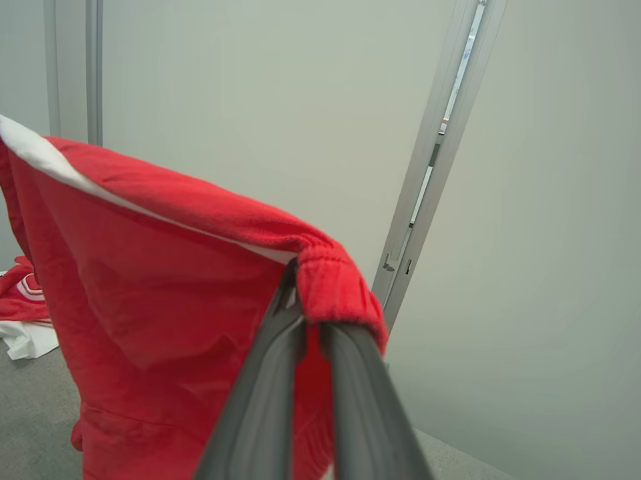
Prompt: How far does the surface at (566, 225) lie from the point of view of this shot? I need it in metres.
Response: 0.513 m

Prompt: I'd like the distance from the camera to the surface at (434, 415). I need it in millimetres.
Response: 683 mm

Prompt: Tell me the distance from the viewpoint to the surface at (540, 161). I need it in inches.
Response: 19.8 in

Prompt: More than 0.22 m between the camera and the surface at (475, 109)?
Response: yes

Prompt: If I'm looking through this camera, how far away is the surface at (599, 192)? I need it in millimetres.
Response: 484 mm

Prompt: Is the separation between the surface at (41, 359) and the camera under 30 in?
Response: yes

